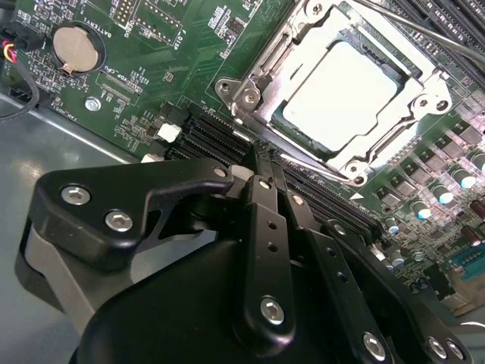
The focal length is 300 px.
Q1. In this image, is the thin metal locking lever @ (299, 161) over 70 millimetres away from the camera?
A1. yes

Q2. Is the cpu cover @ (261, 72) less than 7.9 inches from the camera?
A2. yes

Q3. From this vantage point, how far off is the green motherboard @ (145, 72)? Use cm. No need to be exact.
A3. 15 centimetres

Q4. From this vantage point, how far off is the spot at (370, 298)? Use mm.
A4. 97 millimetres

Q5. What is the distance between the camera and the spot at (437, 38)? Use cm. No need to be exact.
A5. 13 centimetres

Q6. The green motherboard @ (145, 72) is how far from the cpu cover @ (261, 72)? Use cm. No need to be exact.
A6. 6 centimetres

